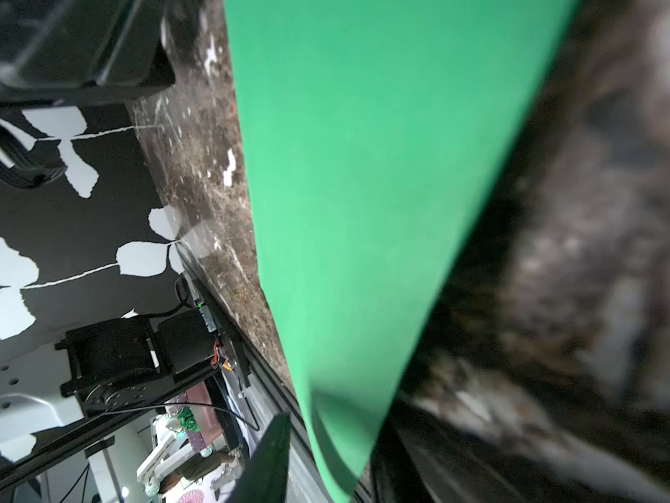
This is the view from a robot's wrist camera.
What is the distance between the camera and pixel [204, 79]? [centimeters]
Approximately 11.4 cm.
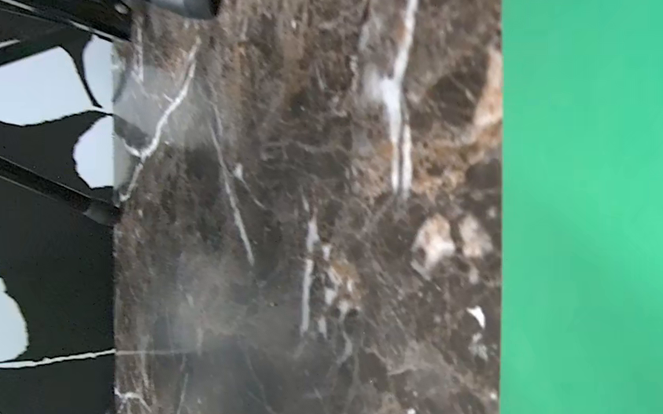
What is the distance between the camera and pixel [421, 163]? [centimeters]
Approximately 13.3 cm.
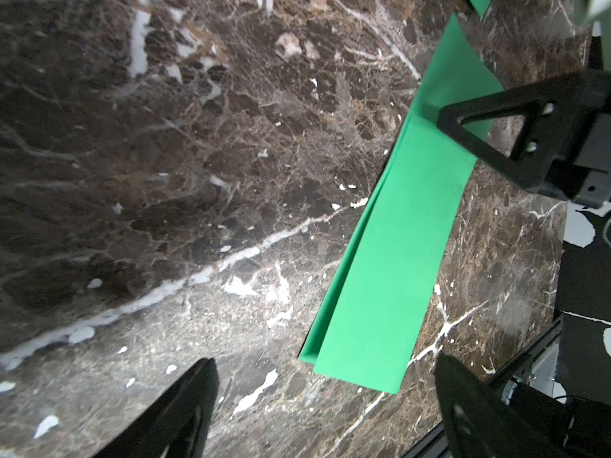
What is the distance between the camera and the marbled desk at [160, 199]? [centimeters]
Approximately 12.3 cm.
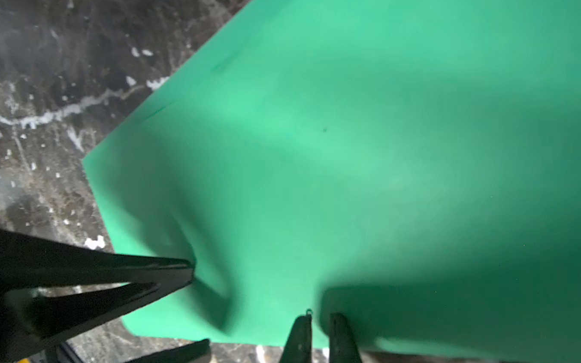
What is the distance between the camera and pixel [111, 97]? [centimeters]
Approximately 15.1 cm.
